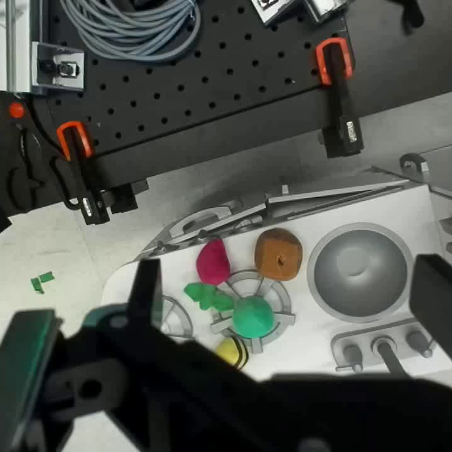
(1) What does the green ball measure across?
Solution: 2.5 inches
